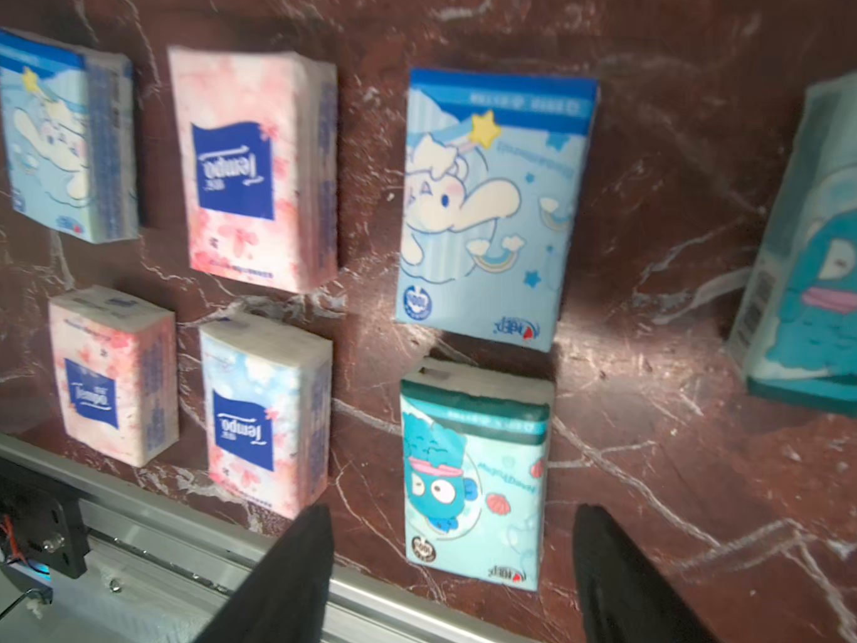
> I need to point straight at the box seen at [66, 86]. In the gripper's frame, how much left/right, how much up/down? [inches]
5.9 inches to the left / 3.1 inches up
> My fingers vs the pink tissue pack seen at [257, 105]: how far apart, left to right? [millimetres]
63 millimetres to the left
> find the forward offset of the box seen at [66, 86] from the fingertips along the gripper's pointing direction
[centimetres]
11.5 centimetres
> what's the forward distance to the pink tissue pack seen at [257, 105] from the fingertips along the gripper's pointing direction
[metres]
0.082 metres
